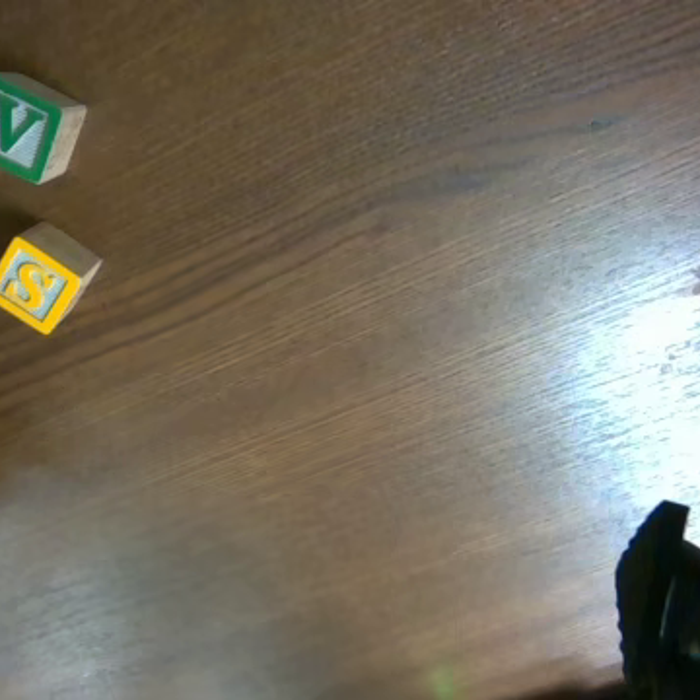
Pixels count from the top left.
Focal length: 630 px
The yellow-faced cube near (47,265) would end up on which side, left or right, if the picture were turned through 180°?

right

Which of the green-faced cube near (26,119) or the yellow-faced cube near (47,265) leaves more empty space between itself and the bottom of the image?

the green-faced cube

